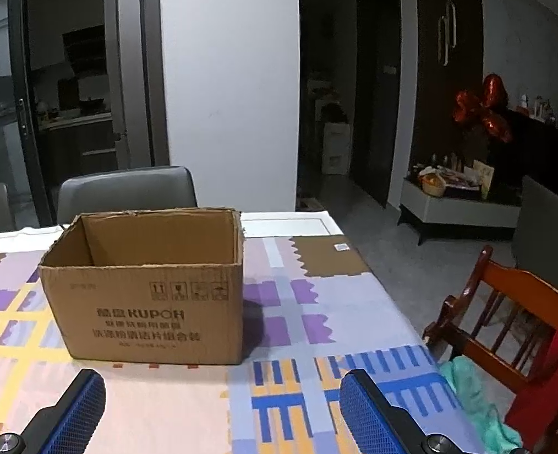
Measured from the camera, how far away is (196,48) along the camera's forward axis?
4.268 ft

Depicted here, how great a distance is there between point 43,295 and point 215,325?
0.369 metres

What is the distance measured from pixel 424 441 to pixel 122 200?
867 mm

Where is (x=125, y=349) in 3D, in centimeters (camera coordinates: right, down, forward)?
(-18.8, 14.8, 36.7)

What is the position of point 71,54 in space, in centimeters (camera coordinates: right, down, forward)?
(-210.8, -199.0, 283.7)

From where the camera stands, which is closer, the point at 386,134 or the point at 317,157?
the point at 386,134

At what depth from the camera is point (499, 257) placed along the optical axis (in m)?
2.360

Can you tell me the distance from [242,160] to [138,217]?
3.784 ft

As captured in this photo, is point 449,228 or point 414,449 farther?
point 449,228

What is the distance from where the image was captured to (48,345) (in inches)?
15.21

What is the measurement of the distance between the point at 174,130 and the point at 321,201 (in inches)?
71.89

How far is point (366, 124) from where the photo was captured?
3371 millimetres

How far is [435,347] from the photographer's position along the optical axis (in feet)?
1.990

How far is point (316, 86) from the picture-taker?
3.870 m

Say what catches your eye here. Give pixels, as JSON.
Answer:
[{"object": "wooden chair", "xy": [531, 333]}]

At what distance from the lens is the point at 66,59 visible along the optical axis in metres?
2.854

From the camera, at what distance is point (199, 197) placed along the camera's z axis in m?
1.596

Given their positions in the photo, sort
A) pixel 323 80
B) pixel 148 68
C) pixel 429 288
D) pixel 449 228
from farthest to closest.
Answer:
pixel 323 80 > pixel 449 228 > pixel 429 288 > pixel 148 68
